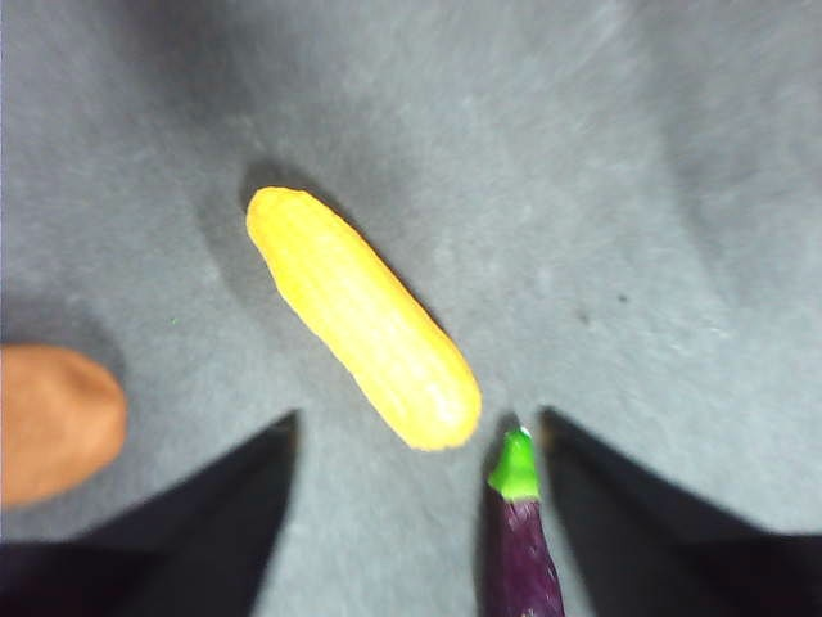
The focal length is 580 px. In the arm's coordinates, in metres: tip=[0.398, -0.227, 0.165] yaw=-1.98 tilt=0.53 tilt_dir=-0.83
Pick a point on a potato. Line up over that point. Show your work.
Potato: at (64, 404)
Going straight down, the gripper lands at: (349, 405)
Offset right in the image ~ -0.103 m
Offset up in the image ~ 0.004 m
Image right, in the arm's axes = (cos(yaw), sin(yaw)) = (cos(-1.98), sin(-1.98)) = (-0.398, -0.917)
Image up, in the arm's axes = (-sin(yaw), cos(yaw)) = (0.917, -0.398)
Move = offset right * image right + offset up * image up = -0.103 * (-0.398, -0.917) + 0.004 * (0.917, -0.398) = (0.045, 0.093) m
Target = tip + move = (0.398, -0.227) + (0.045, 0.093) = (0.443, -0.134) m
Distance to move = sqrt(0.045**2 + 0.093**2) = 0.103 m
Already lined up (within 0.02 m)? 0.103 >= 0.02, so no
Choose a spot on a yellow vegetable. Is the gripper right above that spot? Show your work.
Yellow vegetable: at (409, 369)
Going straight down, the gripper lands at: (349, 405)
Offset right in the image ~ 0.019 m
Offset up in the image ~ 0.016 m
Image right, in the arm's axes = (cos(yaw), sin(yaw)) = (cos(-1.98), sin(-1.98)) = (-0.398, -0.917)
Image up, in the arm's axes = (-sin(yaw), cos(yaw)) = (0.917, -0.398)
Move = offset right * image right + offset up * image up = 0.019 * (-0.398, -0.917) + 0.016 * (0.917, -0.398) = (0.007, -0.024) m
Target = tip + move = (0.398, -0.227) + (0.007, -0.024) = (0.405, -0.251) m
Distance to move = sqrt(0.007**2 + (-0.024)**2) = 0.025 m
Lined up (within 0.02 m)? 0.025 >= 0.02, so no
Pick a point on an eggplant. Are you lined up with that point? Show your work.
Eggplant: at (520, 572)
Going straight down, the gripper lands at: (349, 405)
Offset right in the image ~ 0.074 m
Offset up in the image ~ -0.073 m
Image right, in the arm's axes = (cos(yaw), sin(yaw)) = (cos(-1.98), sin(-1.98)) = (-0.398, -0.917)
Image up, in the arm's axes = (-sin(yaw), cos(yaw)) = (0.917, -0.398)
Move = offset right * image right + offset up * image up = 0.074 * (-0.398, -0.917) + (-0.073) * (0.917, -0.398) = (-0.096, -0.039) m
Target = tip + move = (0.398, -0.227) + (-0.096, -0.039) = (0.302, -0.266) m
Distance to move = sqrt((-0.096)**2 + (-0.039)**2) = 0.104 m
Lined up (within 0.02 m)? 0.104 >= 0.02, so no
